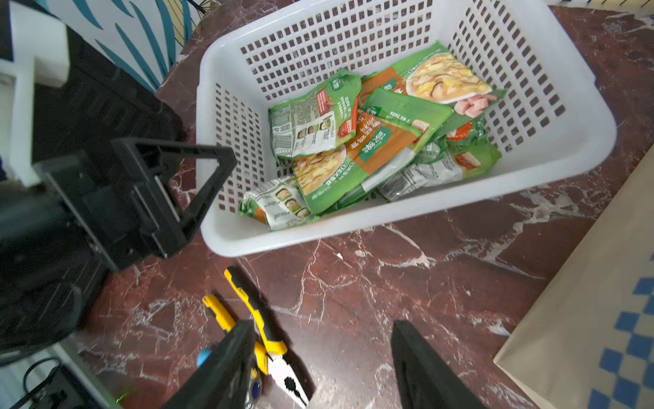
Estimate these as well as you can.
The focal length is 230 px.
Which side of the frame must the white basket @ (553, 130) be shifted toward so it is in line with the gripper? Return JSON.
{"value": "left"}
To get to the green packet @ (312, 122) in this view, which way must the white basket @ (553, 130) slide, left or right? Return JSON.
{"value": "left"}
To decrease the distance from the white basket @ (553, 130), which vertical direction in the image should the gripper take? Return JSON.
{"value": "up"}
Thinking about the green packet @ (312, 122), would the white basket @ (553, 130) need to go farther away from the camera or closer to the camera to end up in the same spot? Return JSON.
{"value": "farther"}
